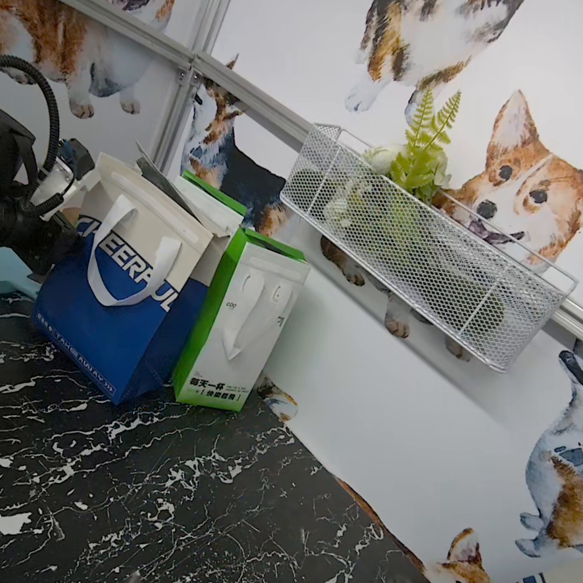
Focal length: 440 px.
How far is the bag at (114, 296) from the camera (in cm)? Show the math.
Real size ≈ 25.9 cm
Edge pixels: (81, 368), (163, 194)
Size in the image = √((163 - 81)² + (368 - 194)²) = 192 px
Depth = focal length × real size / size in the image = 440 × 25.9 / 192 = 59.4 cm
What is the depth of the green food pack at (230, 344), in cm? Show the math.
Real size ≈ 26.6 cm
Edge pixels: (204, 405), (275, 241)
Size in the image = √((275 - 204)² + (405 - 241)²) = 179 px
Depth = focal length × real size / size in the image = 440 × 26.6 / 179 = 65.4 cm
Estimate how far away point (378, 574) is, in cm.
63.9
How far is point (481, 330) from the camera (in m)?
0.532
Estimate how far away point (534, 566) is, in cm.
63.6
